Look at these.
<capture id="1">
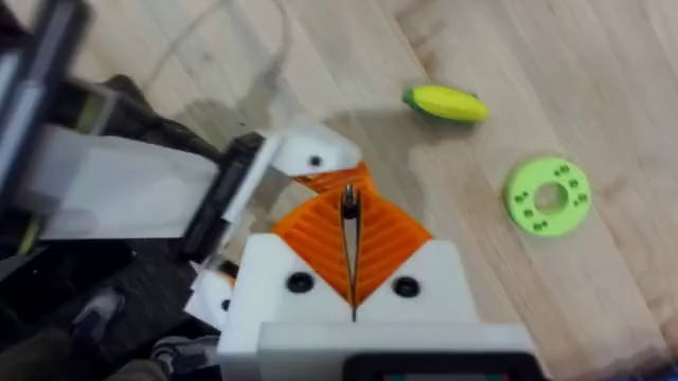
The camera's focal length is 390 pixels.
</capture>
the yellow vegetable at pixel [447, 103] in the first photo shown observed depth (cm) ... 40.7
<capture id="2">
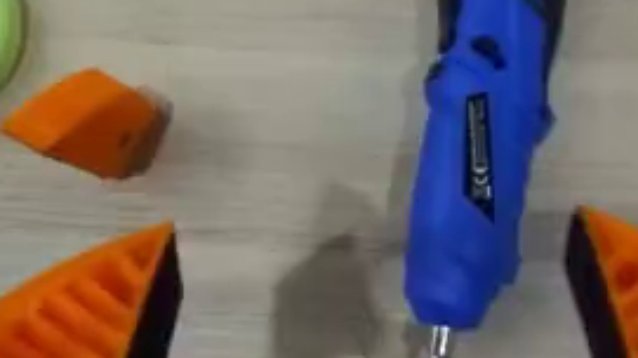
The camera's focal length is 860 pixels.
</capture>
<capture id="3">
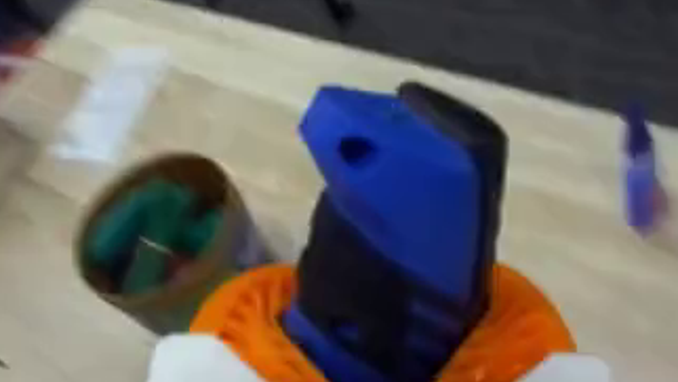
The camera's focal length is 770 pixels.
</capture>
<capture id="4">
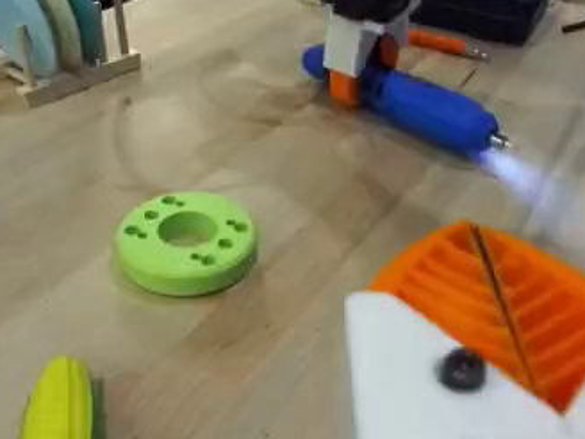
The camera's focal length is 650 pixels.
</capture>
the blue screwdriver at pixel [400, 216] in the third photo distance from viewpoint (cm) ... 15.8
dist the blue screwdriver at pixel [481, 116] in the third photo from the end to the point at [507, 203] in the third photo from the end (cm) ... 3.7
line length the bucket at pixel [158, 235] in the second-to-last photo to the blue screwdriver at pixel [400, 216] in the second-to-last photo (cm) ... 49.7
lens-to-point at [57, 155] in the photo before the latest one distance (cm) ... 87.2
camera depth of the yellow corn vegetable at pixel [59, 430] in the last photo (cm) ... 29.2
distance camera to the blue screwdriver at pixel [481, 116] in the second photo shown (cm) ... 34.9
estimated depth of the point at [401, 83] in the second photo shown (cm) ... 39.7
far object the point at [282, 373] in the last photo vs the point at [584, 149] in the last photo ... point at [584, 149] in the last photo
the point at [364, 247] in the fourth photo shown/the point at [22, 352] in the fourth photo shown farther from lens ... point at [364, 247] in the fourth photo shown
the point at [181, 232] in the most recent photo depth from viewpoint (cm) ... 44.3
